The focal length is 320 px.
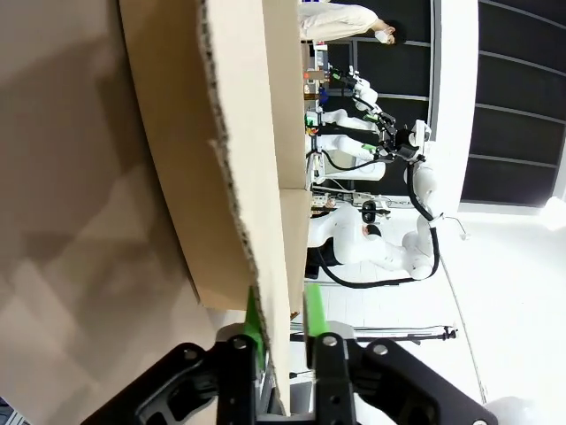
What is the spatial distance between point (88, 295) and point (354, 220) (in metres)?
1.11

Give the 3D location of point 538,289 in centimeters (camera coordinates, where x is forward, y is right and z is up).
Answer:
(322.0, 340.0, -96.6)

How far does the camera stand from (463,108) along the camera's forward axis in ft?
13.44

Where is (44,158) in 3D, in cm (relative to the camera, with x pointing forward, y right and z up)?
(13.0, -12.1, 3.0)

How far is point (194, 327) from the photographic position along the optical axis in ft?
1.03

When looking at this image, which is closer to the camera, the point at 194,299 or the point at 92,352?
the point at 92,352

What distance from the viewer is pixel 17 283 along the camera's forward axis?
4.40 inches

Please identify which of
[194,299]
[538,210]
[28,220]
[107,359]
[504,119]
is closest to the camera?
[28,220]

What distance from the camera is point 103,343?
0.17m

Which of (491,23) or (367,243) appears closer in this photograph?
(367,243)

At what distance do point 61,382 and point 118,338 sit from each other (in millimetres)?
60

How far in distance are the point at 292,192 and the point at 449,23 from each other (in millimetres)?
4569

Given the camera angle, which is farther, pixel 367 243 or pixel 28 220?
pixel 367 243

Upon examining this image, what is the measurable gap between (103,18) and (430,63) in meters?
5.14

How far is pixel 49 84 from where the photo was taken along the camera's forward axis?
0.12 metres

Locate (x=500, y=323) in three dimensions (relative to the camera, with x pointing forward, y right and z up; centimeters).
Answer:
(294.2, 249.5, -121.8)

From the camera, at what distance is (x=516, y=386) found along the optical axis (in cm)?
223.3

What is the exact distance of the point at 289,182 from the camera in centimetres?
49.9

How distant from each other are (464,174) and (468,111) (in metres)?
1.10

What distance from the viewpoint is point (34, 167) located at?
123 mm

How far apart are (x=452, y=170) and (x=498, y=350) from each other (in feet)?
9.90

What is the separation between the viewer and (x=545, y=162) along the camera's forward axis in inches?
170.48

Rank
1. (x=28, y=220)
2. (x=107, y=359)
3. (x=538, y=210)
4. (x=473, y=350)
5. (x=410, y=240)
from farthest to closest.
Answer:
(x=538, y=210), (x=473, y=350), (x=410, y=240), (x=107, y=359), (x=28, y=220)
